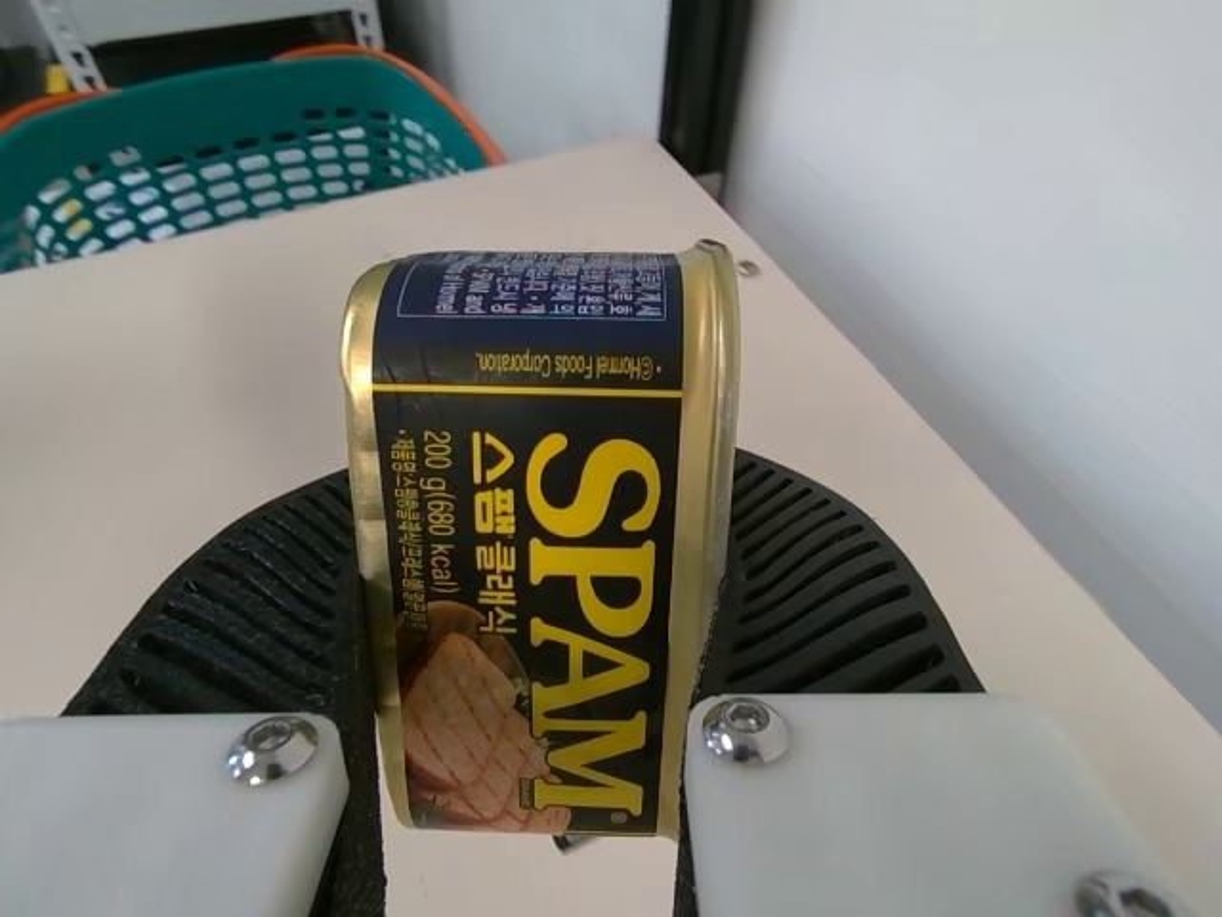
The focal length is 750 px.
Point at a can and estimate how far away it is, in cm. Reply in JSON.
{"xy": [545, 396], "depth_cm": 8.5}
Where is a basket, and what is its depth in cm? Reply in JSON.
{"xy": [197, 151], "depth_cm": 62.8}
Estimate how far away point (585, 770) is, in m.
0.101
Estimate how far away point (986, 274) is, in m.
0.388
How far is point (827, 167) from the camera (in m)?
0.476
